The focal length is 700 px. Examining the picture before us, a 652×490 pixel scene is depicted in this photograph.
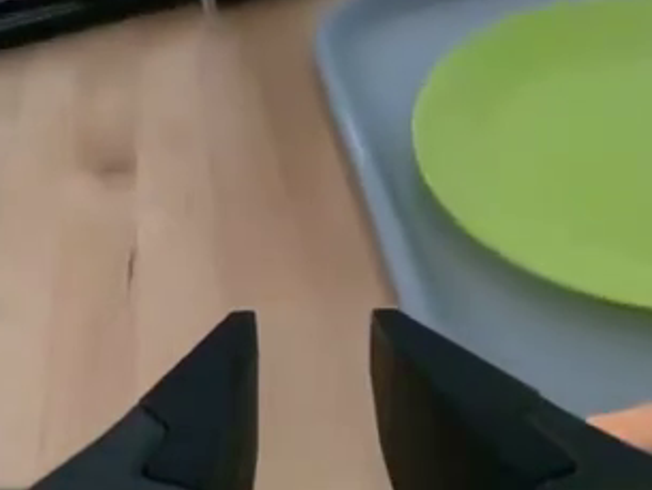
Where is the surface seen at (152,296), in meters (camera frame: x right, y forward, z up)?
(-0.090, 0.353, -0.027)

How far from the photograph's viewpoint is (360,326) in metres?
0.326

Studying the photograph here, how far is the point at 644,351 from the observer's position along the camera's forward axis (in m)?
0.296

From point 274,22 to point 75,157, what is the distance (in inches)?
7.27

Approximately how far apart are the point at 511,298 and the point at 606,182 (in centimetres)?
9.0

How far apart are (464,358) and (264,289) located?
10.35 inches

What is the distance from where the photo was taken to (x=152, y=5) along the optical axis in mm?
553

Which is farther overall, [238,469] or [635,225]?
[635,225]

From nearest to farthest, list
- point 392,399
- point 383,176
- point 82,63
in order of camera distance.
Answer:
point 392,399
point 383,176
point 82,63

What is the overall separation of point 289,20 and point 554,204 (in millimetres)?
261

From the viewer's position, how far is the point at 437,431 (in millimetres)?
80

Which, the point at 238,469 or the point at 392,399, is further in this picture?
the point at 392,399

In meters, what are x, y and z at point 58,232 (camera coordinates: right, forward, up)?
(-0.158, 0.395, 0.007)

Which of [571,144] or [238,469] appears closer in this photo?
[238,469]

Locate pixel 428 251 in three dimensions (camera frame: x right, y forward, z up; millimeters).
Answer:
(50, 351, -3)

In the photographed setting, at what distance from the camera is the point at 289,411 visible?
29.8 centimetres

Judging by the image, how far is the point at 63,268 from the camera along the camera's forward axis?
14.73 inches

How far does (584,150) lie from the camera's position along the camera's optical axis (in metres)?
0.383

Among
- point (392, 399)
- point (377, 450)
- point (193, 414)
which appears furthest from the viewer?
point (377, 450)

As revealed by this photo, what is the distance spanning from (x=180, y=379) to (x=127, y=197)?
0.348m

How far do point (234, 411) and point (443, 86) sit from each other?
14.45 inches

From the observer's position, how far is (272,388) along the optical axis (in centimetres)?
30.8

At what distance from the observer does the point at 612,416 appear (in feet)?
0.907
